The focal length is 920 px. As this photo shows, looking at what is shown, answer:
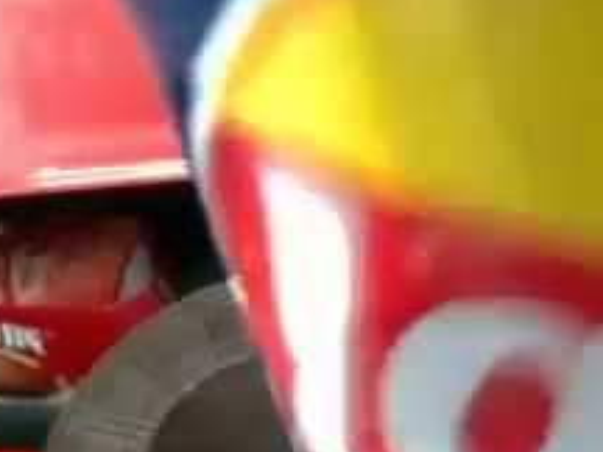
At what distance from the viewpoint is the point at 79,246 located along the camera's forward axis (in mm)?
542

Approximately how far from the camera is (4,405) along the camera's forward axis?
1.999 ft

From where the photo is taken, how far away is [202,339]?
0.582 feet

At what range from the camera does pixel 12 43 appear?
0.17 meters

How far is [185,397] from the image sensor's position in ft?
0.56

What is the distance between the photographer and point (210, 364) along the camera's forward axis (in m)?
0.17

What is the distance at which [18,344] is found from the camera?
0.55 m
